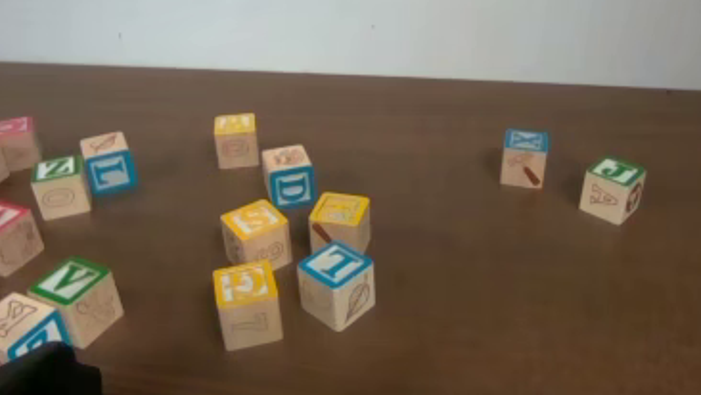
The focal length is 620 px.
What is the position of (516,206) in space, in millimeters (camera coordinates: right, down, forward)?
(117, 6, 432)

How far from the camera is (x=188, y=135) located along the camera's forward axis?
0.54 m

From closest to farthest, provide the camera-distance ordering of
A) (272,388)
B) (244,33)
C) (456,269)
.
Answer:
(272,388) → (456,269) → (244,33)

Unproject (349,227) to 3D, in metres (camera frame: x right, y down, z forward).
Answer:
(0.000, 0.017, 0.375)

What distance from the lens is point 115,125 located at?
0.55m

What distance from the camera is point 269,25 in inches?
24.21

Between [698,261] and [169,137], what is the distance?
1.347ft

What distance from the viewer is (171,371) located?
0.32 meters

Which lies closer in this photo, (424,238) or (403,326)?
(403,326)

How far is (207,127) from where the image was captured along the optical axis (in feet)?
1.79

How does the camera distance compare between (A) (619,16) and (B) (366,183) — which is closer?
(B) (366,183)

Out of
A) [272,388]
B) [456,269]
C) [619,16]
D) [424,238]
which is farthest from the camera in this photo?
[619,16]

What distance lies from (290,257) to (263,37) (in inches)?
12.37

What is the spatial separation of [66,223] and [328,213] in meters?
0.19

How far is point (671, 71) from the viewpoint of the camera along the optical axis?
57.6 cm

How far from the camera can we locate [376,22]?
1.953 feet

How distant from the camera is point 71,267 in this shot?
34.5 cm

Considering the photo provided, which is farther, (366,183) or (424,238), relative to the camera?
(366,183)

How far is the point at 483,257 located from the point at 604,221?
95mm

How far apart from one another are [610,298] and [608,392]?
6.8 cm

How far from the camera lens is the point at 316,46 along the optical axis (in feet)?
2.04

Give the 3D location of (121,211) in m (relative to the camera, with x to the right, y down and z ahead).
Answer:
(-0.158, 0.009, 0.441)

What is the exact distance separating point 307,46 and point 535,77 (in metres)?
0.23
